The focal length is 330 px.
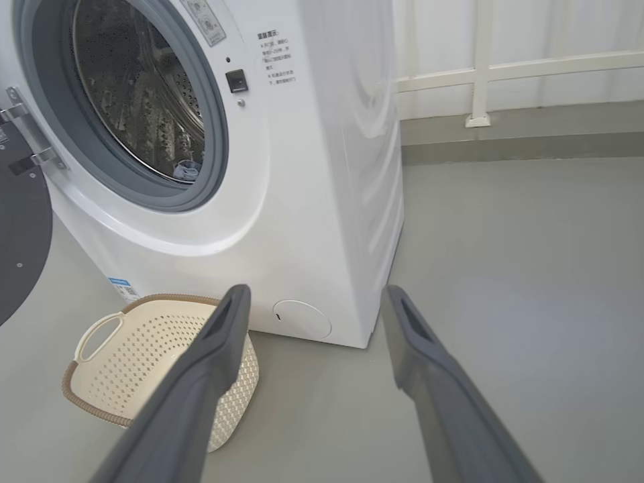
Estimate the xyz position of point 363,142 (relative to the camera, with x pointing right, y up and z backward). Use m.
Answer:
(0.055, 0.130, -0.433)

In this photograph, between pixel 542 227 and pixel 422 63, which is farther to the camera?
pixel 422 63

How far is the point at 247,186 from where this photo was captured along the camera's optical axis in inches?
16.03

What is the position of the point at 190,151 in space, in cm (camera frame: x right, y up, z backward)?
(-27.5, 18.8, -67.1)

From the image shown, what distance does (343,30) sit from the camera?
0.343 meters

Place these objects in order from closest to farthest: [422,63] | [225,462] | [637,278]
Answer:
[225,462] → [637,278] → [422,63]

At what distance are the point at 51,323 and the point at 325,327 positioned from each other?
0.724 meters

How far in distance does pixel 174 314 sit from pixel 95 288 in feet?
1.400

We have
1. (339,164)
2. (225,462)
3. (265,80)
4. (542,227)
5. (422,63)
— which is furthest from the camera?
(422,63)

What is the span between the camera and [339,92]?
34.6cm

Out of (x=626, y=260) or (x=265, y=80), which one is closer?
(x=265, y=80)

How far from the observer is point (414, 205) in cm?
85.4

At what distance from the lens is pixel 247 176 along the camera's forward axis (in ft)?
1.313

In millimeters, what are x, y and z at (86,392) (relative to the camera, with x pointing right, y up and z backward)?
(-375, -241, -494)

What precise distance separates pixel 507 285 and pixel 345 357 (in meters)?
0.308

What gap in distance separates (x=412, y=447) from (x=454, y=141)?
30.92 inches

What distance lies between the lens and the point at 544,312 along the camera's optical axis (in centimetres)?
51.9

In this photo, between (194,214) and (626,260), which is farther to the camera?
(626,260)

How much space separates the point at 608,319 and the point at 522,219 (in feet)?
0.934

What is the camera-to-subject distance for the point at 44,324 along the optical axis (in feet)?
2.516

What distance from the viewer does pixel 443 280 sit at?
62.5cm

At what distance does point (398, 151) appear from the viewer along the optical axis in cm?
64.7

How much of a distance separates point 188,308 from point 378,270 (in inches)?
13.45
